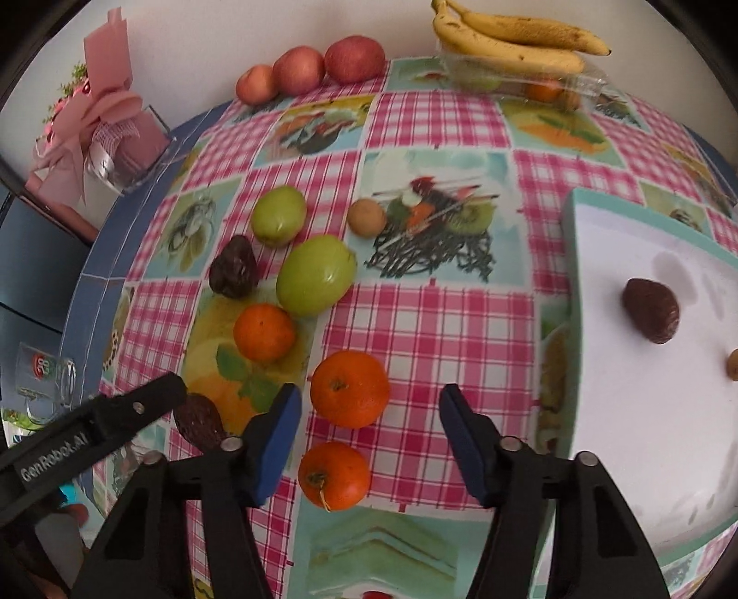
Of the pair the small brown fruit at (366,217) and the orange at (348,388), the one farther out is the small brown fruit.
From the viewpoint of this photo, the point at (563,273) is 143 mm away.
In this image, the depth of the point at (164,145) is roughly 352 mm.
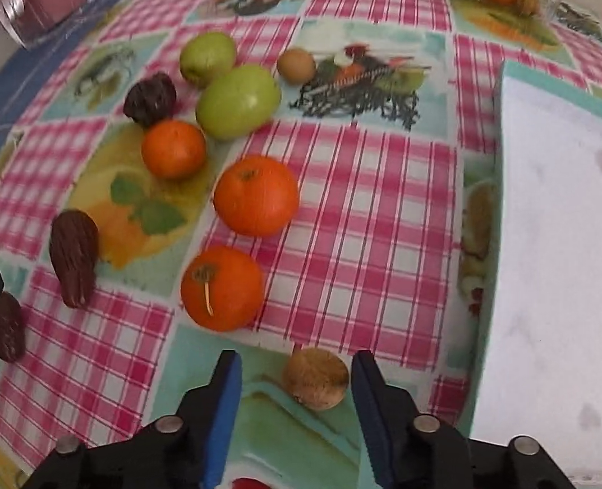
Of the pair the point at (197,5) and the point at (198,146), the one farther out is the point at (197,5).
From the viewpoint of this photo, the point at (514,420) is 116 mm away.
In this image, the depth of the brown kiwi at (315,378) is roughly 120 mm.
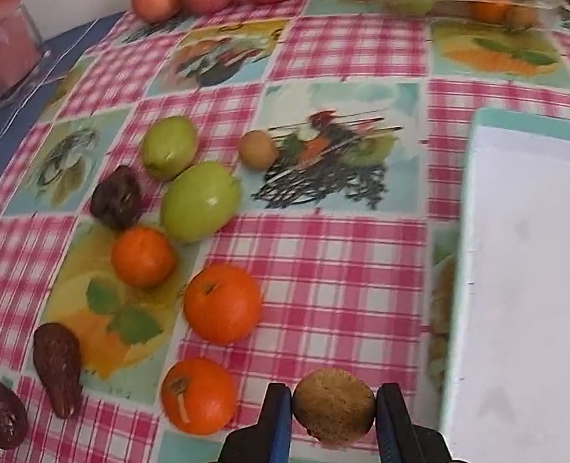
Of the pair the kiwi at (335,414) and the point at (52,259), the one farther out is the point at (52,259).
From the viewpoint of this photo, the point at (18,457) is 193 mm away.
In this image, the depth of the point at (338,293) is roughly 205 mm.
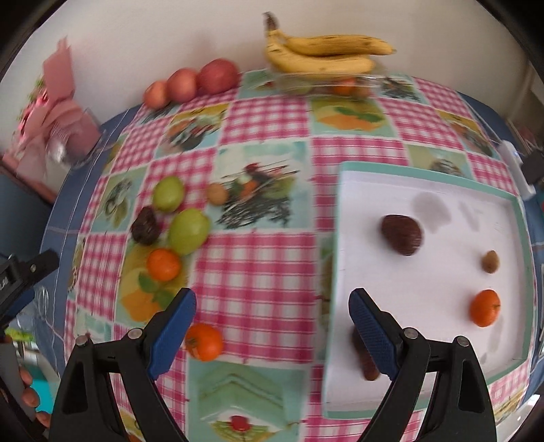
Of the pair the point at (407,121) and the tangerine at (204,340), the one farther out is the point at (407,121).
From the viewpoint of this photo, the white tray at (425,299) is 152 mm away.
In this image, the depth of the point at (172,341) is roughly 76 mm.
